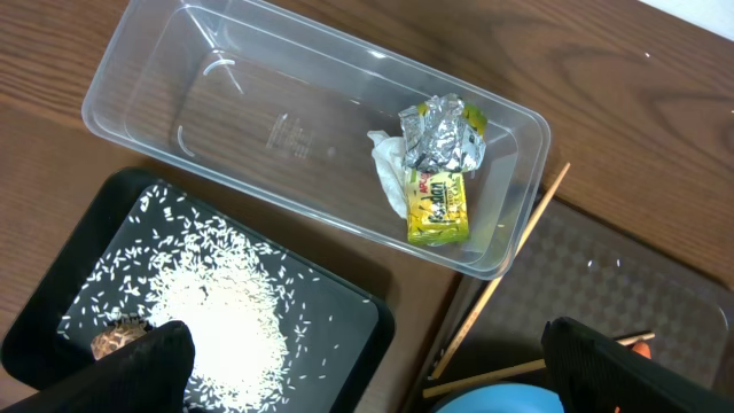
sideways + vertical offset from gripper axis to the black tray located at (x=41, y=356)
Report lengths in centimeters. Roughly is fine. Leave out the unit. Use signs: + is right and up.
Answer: [-28, -18]
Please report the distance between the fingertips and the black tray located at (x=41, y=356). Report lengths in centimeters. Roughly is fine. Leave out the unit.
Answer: 36
